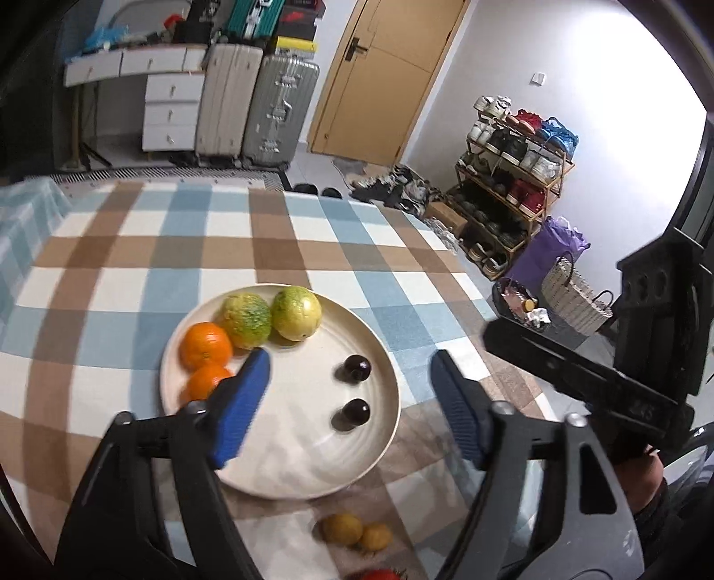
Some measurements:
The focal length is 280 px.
Operator: Please tell me the depth of the plate at pixel column 313, row 473 as seen from the camera. Give it in meters. Leave out the unit.
Robot: 0.19
Operator: Please tell me the depth of pixel column 529, row 79 as seen from the camera. Give it in meters. Leave out the unit.
Robot: 1.40
Operator: Please tell me the depth of pixel column 230, row 181 as seen from the camera. Give it in meters. Leave out the unit.
Robot: 1.49
Operator: Please tell me the depth of pixel column 152, row 306 as seen from the camera. Give it in meters. Leave out the unit.
Robot: 0.25
Operator: Please tell me the depth of pixel column 281, row 186 as seen from the camera. Give it in meters. Leave out the unit.
Robot: 1.62
Operator: Please tell me the depth of pixel column 502, row 292 as seen from the camera. Give it in meters. Leave out the unit.
Robot: 0.95
Operator: distance from camera to pixel column 496, row 181 (meters)? Leave out the unit.
Robot: 1.62
Operator: Estimate the camera's range to pixel column 156, row 175. Give it in meters. Leave out the unit.
Robot: 1.32
